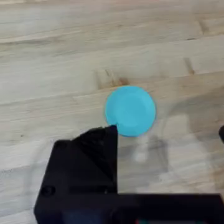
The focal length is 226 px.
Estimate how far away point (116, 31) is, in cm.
54.0
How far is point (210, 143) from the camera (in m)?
0.529
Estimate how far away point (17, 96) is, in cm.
49.3
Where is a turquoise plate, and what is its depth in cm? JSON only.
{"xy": [131, 111], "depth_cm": 51.2}
